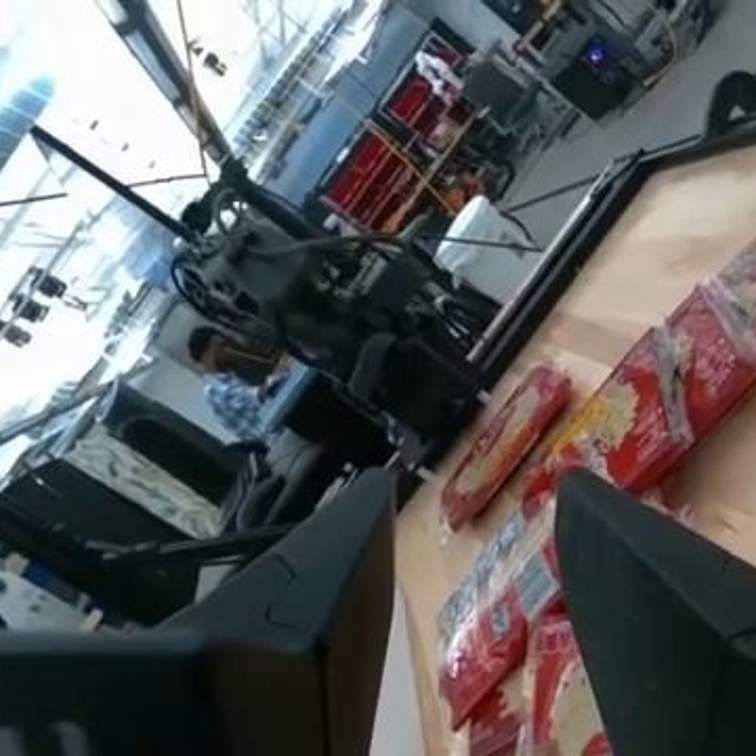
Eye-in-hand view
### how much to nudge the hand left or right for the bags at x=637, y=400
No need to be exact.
From here, 14 centimetres right.

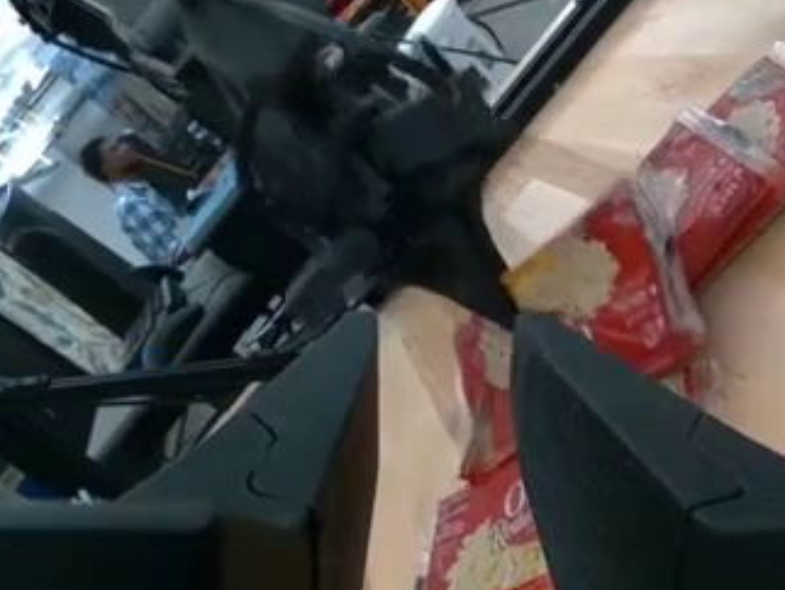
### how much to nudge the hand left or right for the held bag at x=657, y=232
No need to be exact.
From here, 14 centimetres right.

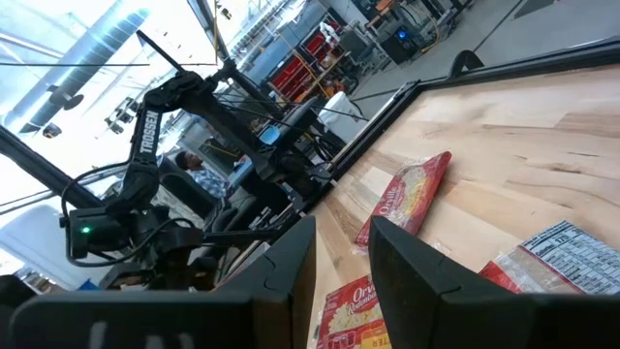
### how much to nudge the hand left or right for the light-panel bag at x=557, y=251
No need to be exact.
From here, 18 centimetres right.

